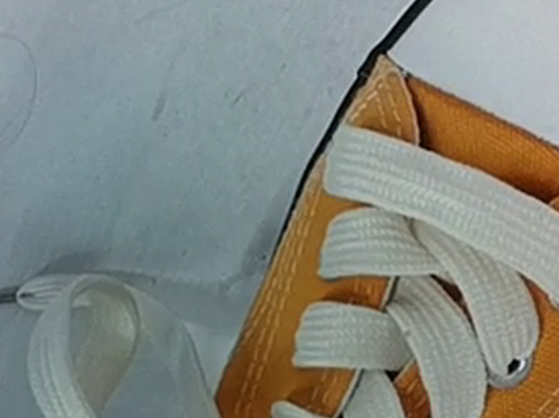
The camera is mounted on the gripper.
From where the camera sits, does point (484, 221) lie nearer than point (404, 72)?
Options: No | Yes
Yes
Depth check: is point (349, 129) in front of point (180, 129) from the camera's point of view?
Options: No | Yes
Yes
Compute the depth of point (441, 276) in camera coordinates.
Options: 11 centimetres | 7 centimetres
11 centimetres
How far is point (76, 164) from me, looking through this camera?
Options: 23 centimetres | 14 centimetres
23 centimetres
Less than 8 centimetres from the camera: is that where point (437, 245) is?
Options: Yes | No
No
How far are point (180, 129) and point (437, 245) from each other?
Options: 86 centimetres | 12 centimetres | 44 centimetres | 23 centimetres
12 centimetres
